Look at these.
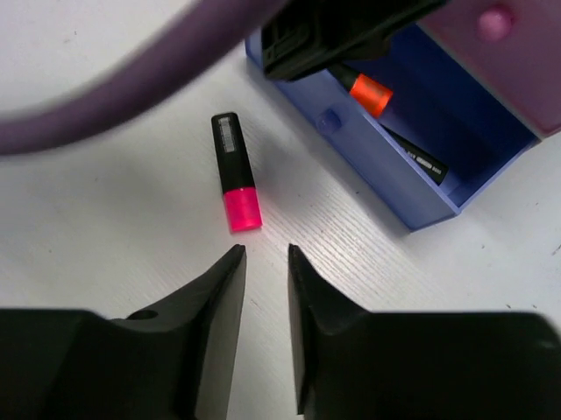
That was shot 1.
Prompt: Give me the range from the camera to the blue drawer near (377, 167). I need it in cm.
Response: 26.4

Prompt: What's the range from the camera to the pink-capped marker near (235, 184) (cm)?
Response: 28.1

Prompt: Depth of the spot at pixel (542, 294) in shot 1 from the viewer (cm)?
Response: 28.2

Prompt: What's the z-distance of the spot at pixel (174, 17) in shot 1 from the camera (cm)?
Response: 33.0

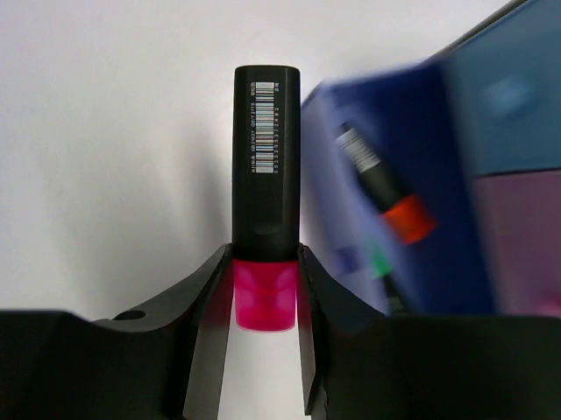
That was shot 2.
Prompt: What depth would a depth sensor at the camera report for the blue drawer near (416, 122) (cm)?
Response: 27.9

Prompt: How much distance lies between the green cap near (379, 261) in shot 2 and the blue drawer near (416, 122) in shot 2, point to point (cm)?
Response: 11.7

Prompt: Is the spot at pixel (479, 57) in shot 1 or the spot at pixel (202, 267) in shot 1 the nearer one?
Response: spot at pixel (479, 57) in shot 1

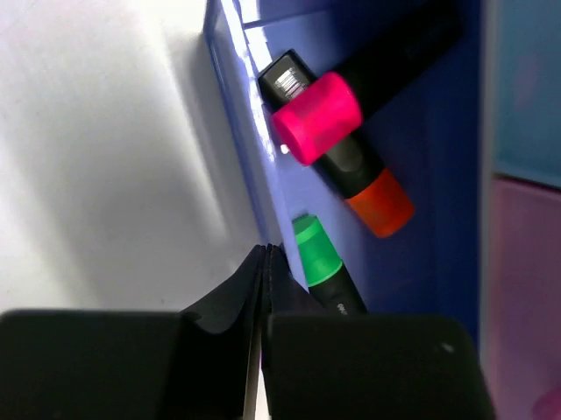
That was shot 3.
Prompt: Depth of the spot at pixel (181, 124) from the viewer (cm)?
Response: 16.2

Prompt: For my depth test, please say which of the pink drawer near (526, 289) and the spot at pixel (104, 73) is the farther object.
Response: spot at pixel (104, 73)

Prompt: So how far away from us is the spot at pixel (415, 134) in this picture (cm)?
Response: 19.1

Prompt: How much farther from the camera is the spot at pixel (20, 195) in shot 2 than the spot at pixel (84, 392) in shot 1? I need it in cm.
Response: 20.1

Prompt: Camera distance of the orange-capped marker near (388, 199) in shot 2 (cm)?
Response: 26.1

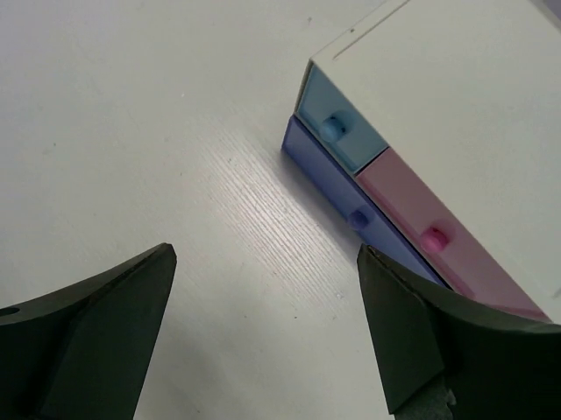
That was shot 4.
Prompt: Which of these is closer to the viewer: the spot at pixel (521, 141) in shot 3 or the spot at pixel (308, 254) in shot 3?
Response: spot at pixel (521, 141) in shot 3

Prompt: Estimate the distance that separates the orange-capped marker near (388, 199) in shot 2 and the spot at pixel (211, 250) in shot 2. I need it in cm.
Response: 14.0

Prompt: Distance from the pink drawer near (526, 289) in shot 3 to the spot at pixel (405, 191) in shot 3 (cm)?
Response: 10.1

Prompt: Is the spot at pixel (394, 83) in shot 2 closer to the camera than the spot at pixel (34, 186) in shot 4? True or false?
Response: true

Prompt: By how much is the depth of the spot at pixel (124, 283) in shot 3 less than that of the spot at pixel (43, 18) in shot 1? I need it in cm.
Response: 14.9

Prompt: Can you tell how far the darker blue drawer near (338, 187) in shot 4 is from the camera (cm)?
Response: 32.4

